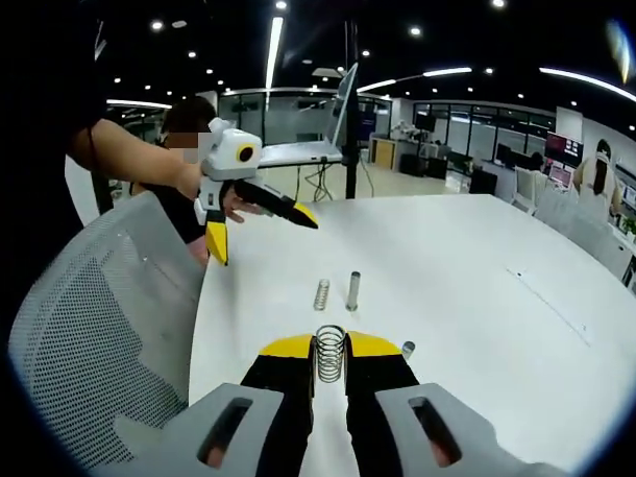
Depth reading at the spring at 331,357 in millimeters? 111 millimetres
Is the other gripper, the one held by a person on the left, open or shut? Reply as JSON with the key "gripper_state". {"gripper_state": "open"}
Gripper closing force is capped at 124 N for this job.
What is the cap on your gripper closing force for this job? Your gripper closing force is capped at 124 N.
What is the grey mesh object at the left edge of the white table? It is the mesh back of a chair.
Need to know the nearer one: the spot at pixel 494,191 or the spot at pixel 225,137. The spot at pixel 225,137
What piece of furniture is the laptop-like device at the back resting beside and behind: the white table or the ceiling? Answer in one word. Table
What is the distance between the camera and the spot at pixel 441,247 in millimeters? 427 millimetres
